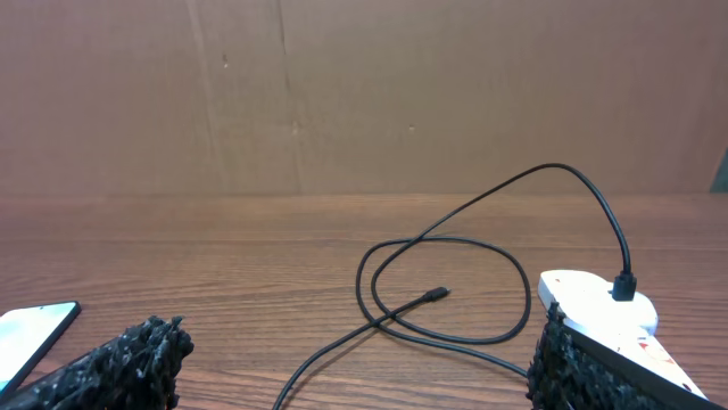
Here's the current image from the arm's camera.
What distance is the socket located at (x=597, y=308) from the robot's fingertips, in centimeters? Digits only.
27.0

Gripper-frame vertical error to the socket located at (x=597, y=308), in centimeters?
12.2 down

